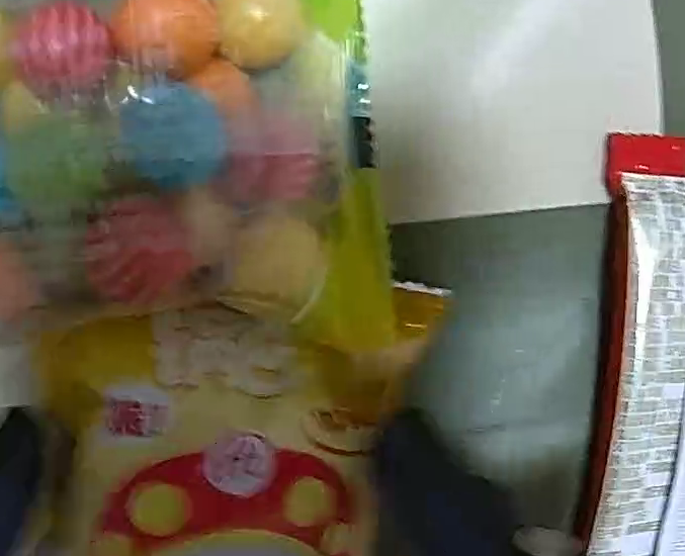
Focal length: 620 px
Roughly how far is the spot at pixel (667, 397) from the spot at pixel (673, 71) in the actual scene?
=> My estimate is 2.6 inches.
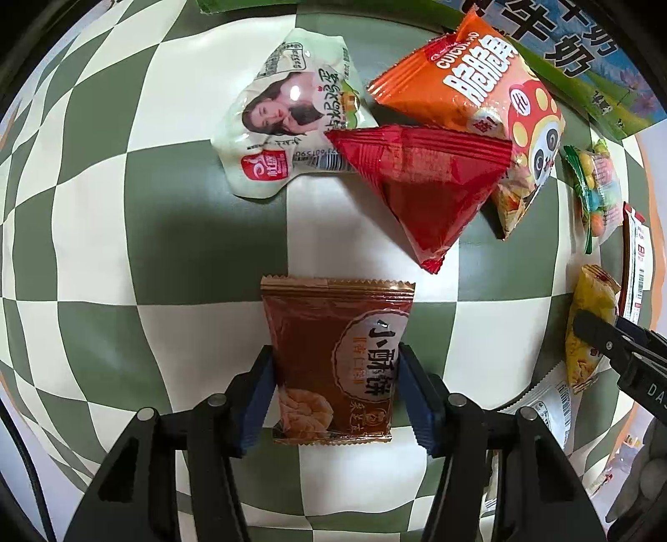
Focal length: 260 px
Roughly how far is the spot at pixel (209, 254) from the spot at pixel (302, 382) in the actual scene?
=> My estimate is 2.7 inches.
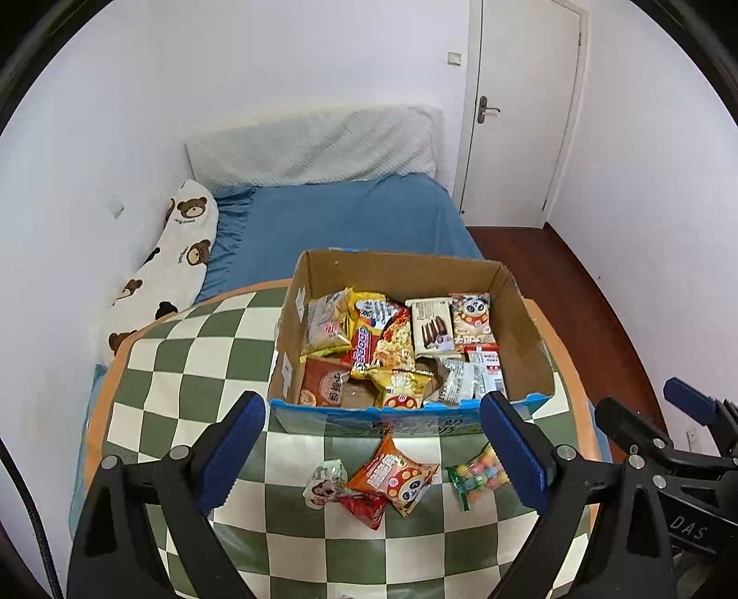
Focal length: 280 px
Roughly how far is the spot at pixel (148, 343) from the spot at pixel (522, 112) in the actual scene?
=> My estimate is 87.5 inches.
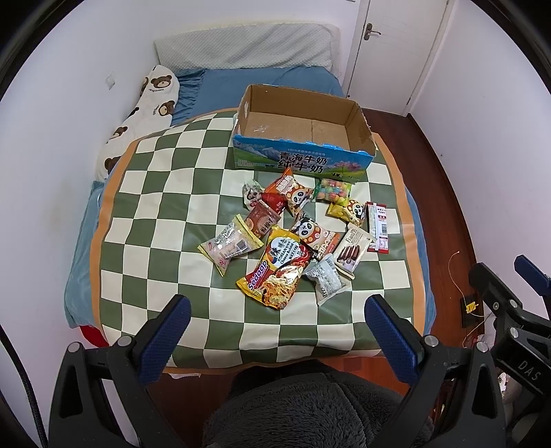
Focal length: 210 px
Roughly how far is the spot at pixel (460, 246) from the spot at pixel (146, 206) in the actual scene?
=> My estimate is 76.3 inches.
